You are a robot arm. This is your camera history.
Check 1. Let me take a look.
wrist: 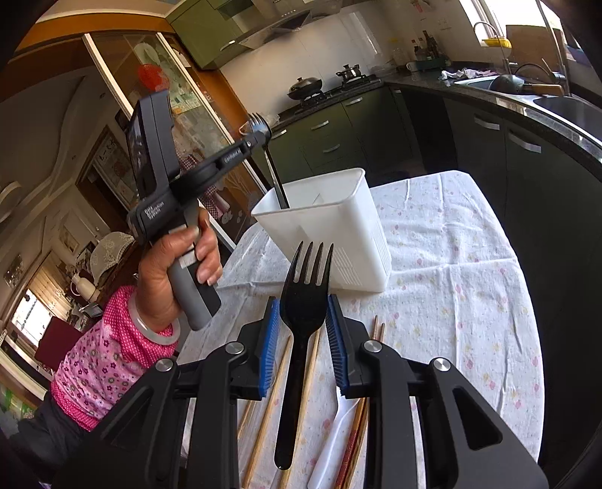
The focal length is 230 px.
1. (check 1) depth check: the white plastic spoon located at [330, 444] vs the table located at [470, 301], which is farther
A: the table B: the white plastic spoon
A
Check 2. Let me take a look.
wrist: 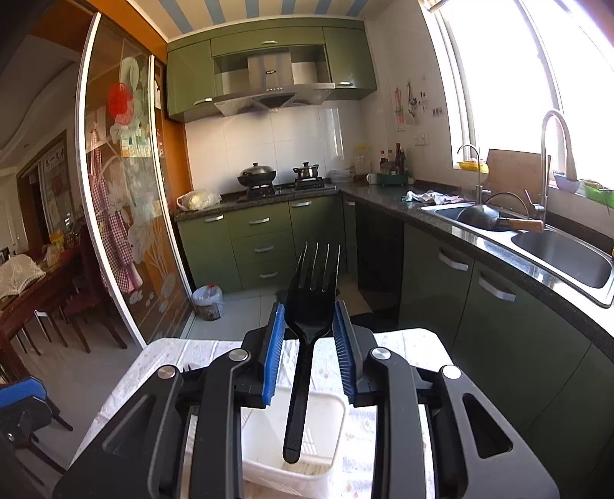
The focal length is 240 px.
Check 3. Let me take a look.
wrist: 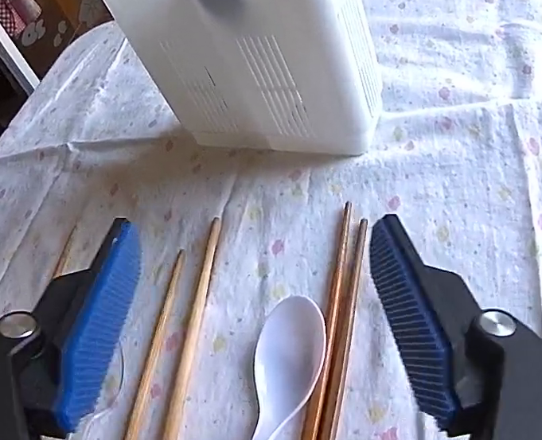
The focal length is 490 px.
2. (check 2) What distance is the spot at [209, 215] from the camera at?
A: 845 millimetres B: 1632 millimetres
B
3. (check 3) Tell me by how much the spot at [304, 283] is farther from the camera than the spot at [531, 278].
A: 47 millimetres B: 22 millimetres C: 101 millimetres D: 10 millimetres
A
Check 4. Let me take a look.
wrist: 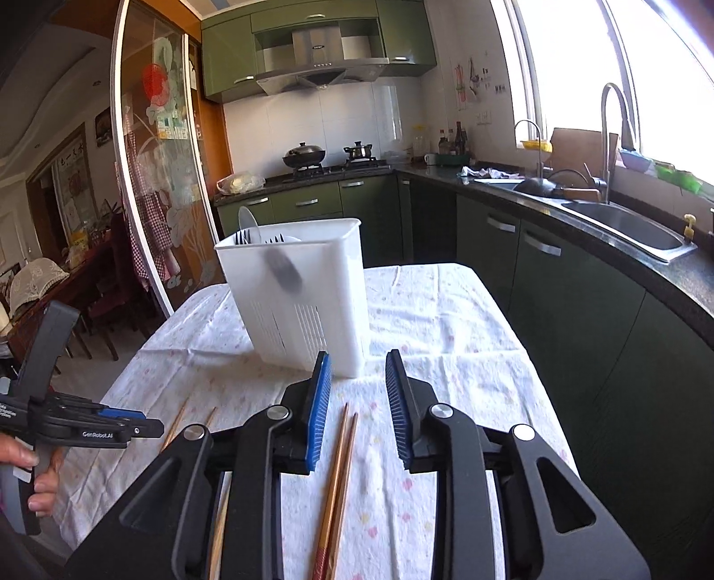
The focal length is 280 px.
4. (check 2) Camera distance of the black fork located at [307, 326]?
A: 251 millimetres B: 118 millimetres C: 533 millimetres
B
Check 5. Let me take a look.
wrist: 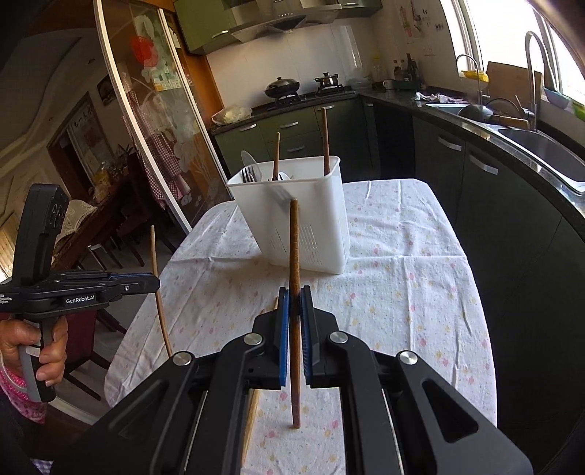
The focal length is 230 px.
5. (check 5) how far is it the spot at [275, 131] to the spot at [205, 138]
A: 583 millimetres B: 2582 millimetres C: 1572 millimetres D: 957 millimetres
A
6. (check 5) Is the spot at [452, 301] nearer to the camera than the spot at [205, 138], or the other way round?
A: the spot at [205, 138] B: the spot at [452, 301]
B
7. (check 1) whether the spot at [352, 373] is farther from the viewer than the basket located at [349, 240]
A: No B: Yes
A
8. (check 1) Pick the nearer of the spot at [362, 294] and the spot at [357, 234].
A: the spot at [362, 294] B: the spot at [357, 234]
B
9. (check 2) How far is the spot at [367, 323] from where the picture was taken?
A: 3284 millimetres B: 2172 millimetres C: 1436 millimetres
C
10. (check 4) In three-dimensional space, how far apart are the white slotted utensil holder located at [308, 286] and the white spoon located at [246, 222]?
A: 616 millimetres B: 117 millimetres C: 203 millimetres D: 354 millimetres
B
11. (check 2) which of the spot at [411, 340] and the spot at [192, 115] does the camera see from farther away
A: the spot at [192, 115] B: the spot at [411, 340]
A
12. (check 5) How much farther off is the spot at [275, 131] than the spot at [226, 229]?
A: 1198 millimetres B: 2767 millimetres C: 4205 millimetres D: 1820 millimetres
A
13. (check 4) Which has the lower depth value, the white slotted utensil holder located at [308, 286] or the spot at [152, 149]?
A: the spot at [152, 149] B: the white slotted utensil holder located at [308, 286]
B
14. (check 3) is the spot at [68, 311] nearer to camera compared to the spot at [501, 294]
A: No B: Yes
B
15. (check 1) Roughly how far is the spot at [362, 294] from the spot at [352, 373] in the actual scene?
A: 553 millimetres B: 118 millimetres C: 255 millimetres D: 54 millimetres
C
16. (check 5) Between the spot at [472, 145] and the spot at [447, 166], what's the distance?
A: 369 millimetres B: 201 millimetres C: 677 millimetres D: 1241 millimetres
B
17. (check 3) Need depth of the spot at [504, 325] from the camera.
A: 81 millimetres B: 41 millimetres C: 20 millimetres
A
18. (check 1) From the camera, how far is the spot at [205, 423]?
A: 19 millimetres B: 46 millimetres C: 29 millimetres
B
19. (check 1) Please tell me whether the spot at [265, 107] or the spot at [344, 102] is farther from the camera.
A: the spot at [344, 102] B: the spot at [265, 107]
B
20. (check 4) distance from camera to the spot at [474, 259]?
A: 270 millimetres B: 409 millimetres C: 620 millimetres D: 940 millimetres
D
